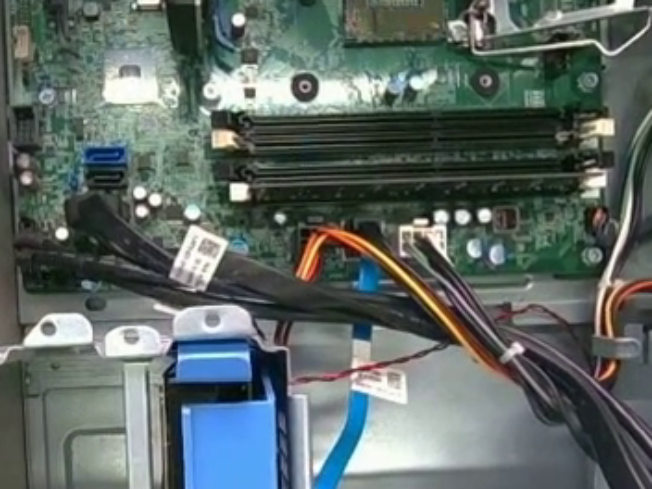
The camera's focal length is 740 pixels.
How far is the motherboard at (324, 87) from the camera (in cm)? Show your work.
Actual size ≈ 24.2 cm
Edge pixels: (12, 87), (599, 87)
Size in the image = 599 − 12 = 587 px
Depth = focal length × actual size / size in the image = 740 × 24.2 / 587 = 30.5 cm
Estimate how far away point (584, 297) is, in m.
0.315
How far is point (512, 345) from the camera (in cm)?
25.0
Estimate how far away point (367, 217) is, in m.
0.296
